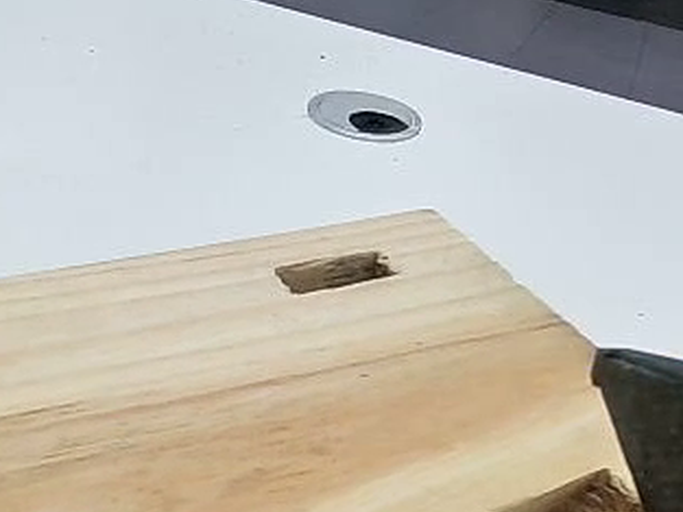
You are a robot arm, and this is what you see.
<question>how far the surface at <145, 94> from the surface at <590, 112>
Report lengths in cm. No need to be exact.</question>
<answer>roughly 25 cm</answer>
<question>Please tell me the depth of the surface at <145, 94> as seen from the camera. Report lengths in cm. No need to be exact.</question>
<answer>roughly 33 cm</answer>
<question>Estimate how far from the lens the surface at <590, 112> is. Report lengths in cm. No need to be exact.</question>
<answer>roughly 40 cm</answer>
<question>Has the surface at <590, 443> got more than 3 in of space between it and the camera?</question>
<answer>yes</answer>
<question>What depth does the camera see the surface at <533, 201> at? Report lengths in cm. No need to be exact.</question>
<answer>roughly 30 cm</answer>
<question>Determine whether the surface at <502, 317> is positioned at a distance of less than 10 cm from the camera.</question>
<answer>no</answer>
